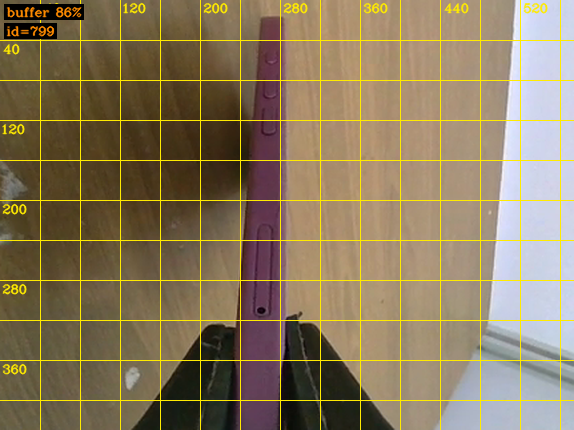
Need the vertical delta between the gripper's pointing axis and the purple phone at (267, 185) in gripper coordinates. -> 2 centimetres up.
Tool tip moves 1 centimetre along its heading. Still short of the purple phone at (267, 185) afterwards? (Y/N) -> Y.
